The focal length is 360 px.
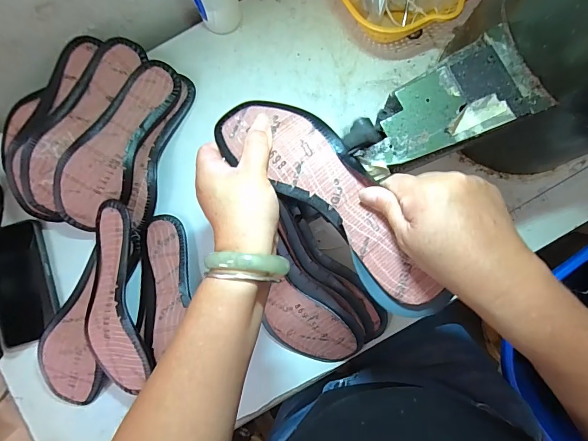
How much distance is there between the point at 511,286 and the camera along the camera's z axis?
0.214 meters

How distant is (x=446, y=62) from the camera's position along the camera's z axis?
316 mm

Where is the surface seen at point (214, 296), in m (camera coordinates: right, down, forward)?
(-0.058, 0.057, 0.274)

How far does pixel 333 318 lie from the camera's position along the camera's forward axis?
1.436 ft

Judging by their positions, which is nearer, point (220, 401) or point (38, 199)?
point (220, 401)

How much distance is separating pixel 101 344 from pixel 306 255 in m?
0.270

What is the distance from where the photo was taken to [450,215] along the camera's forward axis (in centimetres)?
22.5

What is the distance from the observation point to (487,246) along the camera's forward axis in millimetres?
221

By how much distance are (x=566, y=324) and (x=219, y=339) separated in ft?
0.754

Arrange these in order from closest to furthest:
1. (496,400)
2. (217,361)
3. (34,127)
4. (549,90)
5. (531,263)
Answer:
(531,263)
(217,361)
(549,90)
(496,400)
(34,127)

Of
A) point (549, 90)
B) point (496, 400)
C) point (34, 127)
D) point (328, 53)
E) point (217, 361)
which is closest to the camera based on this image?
point (217, 361)

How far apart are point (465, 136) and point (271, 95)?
295 millimetres

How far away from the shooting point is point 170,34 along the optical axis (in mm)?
542

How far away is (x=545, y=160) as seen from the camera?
0.439 m

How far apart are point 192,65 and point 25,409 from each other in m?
0.519

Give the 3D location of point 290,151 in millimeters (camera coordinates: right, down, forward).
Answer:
(-2, -59, 313)

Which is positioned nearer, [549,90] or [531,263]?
[531,263]

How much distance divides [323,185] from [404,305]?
118mm

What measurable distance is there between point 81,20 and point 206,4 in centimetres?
15.5

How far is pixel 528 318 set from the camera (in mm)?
211

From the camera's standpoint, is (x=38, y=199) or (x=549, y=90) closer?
(x=549, y=90)

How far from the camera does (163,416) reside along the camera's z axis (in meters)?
0.245

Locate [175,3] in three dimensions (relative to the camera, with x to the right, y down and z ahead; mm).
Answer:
(-158, -294, 503)
